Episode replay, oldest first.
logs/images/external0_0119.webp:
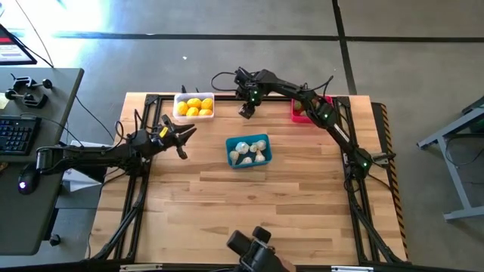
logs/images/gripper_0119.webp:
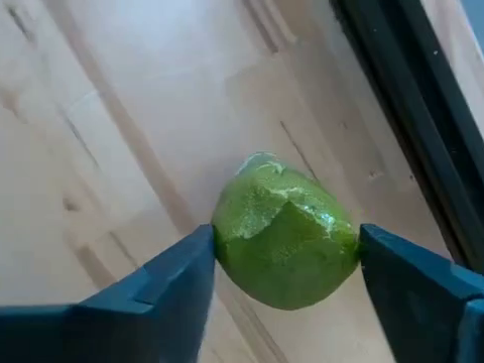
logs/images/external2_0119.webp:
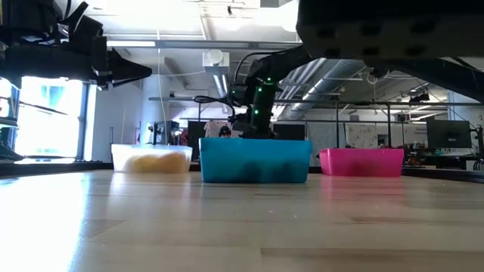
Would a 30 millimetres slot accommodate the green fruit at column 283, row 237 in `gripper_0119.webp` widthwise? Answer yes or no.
No.

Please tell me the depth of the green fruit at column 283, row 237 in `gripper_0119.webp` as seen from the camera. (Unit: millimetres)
Approx. 94 millimetres.

